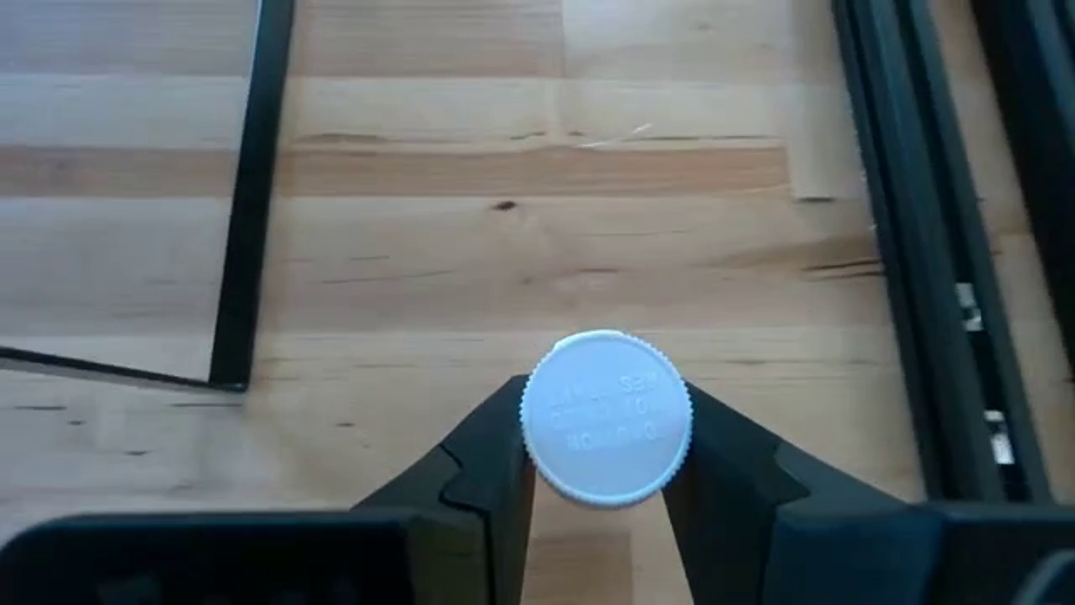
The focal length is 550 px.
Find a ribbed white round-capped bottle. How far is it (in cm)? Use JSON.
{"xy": [605, 417], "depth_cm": 8.0}
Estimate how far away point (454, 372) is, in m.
0.165
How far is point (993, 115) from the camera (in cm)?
19.7
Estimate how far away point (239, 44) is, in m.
0.187
